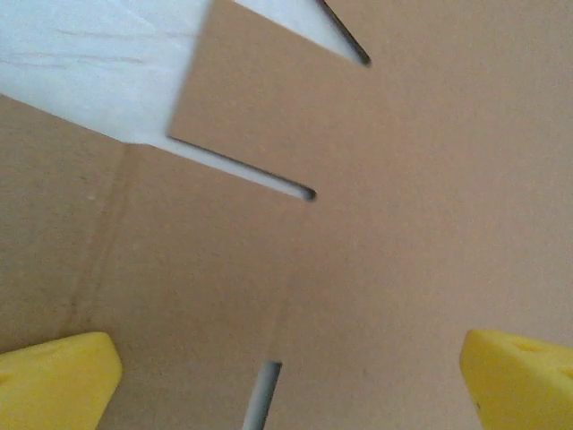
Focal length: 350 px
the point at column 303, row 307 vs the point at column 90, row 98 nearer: The point at column 90, row 98
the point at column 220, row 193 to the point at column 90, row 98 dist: 1.7 inches
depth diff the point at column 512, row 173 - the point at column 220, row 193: 1.8 inches
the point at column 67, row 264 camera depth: 3.5 inches
